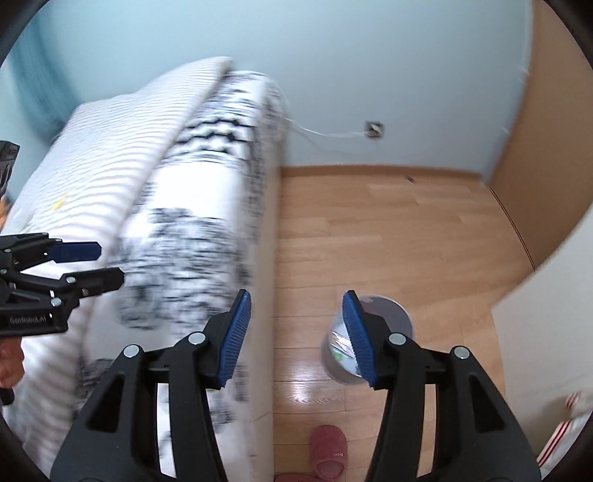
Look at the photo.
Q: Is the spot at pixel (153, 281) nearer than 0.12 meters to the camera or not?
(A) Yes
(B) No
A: (B) No
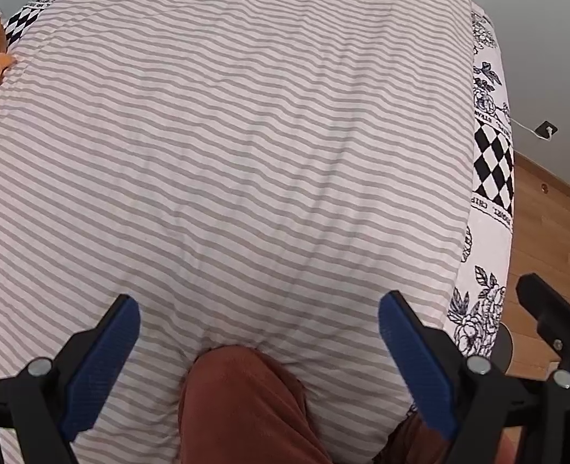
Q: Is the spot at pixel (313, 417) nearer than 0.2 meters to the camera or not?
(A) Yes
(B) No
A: (B) No
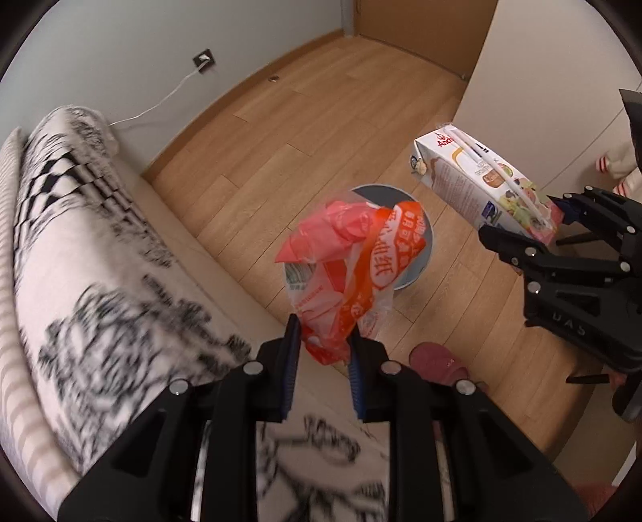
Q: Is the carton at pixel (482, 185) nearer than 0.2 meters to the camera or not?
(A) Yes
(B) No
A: (A) Yes
